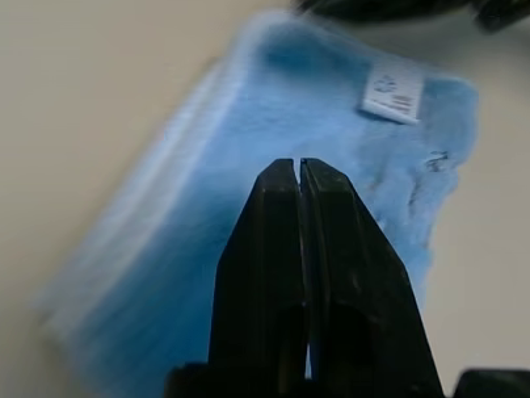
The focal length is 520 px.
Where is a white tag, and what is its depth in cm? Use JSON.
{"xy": [395, 80], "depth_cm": 23.2}
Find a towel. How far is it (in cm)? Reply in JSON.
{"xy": [126, 306], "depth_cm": 17.0}
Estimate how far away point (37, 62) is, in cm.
24.0
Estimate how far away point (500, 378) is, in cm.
6.2
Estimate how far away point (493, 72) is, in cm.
27.3
